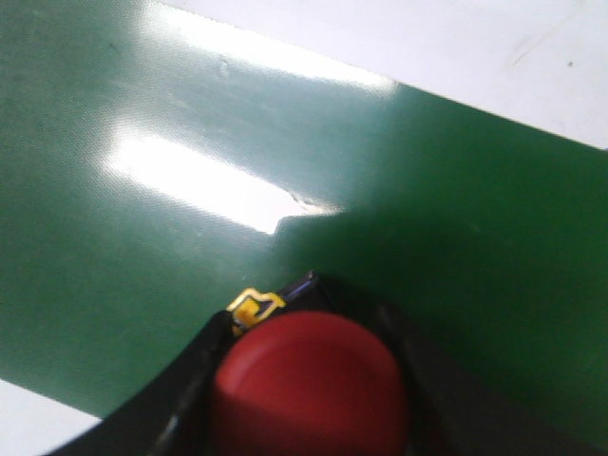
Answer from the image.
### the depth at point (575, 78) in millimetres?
approx. 170mm

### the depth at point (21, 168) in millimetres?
approx. 175mm

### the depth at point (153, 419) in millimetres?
approx. 71mm

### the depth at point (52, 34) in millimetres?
approx. 175mm

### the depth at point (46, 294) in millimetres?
approx. 173mm

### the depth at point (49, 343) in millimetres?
approx. 173mm

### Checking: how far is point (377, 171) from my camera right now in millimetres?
approx. 166mm

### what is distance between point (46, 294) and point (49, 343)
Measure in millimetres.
approx. 18mm

